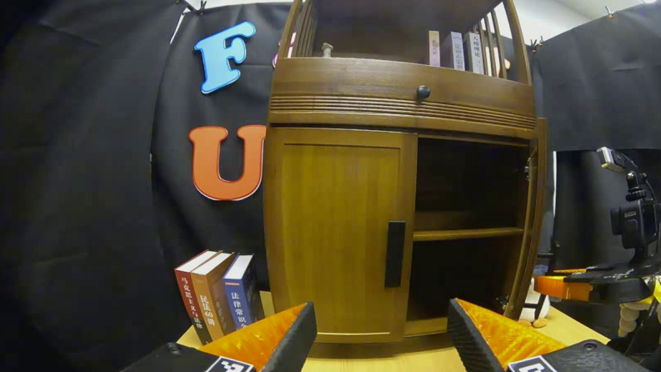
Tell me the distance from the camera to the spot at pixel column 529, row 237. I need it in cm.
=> 44.9 cm.
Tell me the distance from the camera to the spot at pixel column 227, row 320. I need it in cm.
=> 54.9 cm.
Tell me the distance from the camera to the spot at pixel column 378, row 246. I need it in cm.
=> 50.4 cm.
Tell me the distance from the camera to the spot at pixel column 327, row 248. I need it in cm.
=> 50.7 cm.
